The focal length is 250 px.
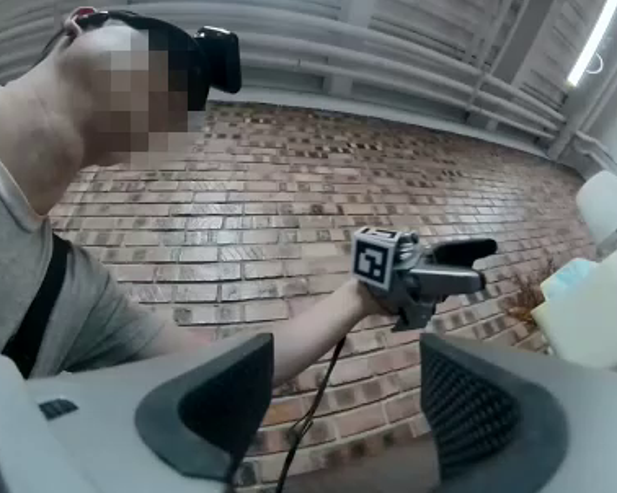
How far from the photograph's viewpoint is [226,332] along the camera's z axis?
1.880ft

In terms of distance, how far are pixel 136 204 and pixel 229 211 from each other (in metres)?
0.325

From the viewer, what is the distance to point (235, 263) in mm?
686

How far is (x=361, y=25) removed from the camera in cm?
125.0

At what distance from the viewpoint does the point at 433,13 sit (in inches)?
51.07

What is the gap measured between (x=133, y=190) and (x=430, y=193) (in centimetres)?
122.4

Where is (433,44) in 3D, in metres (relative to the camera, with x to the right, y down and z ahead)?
(1.022, -1.707, 1.513)

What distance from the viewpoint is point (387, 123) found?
1473mm

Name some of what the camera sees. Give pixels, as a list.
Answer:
- box [612, 304]

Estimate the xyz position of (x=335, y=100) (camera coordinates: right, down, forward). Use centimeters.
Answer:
(17.3, -104.6, 157.4)

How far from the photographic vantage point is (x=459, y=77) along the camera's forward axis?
155.1cm

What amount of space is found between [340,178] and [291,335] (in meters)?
0.814

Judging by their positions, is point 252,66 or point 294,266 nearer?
point 294,266

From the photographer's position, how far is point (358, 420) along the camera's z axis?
0.484 meters

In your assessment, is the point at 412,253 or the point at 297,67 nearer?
the point at 412,253

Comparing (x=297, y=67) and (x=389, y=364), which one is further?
(x=297, y=67)

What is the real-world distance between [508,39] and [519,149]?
112.7 cm

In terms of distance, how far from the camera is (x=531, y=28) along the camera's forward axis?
1.153m
